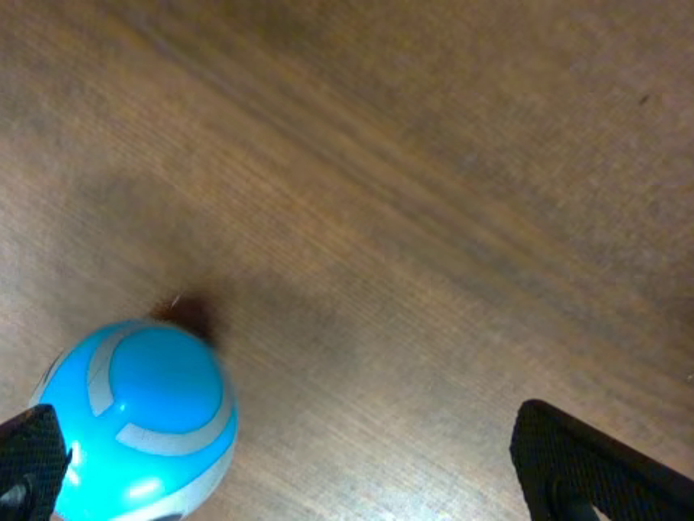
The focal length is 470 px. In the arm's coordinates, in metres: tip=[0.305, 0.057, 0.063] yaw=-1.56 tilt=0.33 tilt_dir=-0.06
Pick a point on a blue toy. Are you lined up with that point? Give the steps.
Blue toy: at (136, 388)
Where the gripper would land: (286, 330)
Offset right in the picture ≈ -0.039 m
Offset up in the picture ≈ -0.003 m
Picture right, in the arm's axes = (cos(yaw), sin(yaw)) = (cos(-1.56), sin(-1.56)) = (0.011, -1.000)
Picture up, in the arm's axes = (-sin(yaw), cos(yaw)) = (1.000, 0.011)
Move = offset right × picture right + offset up × picture up = -0.039 × (0.011, -1.000) + (-0.003) × (1.000, 0.011) = (-0.003, 0.039) m
New position = tip + move = (0.305, 0.057) + (-0.003, 0.039) = (0.302, 0.096) m
Distance to move = √((-0.003)² + 0.039²) = 0.039 m
Lined up (within 0.02 m)? 0.039 ≥ 0.02, so no
